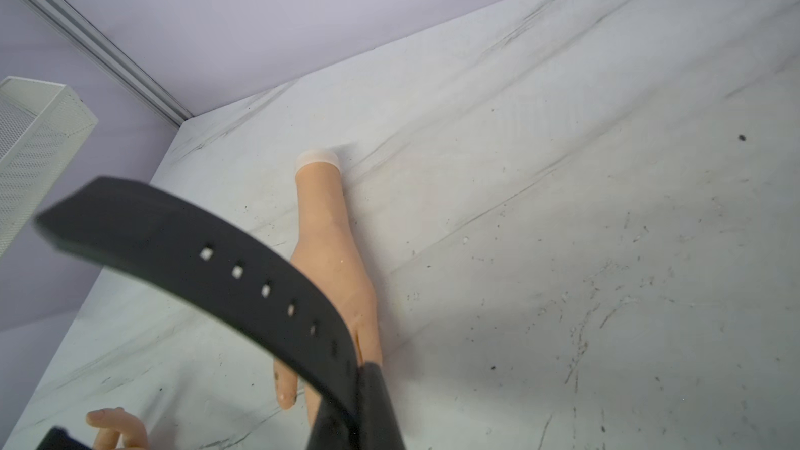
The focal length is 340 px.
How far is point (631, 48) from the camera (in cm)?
27.2
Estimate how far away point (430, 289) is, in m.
0.25
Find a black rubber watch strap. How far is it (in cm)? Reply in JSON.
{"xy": [123, 225], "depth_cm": 6.1}
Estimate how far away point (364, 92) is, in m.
0.43
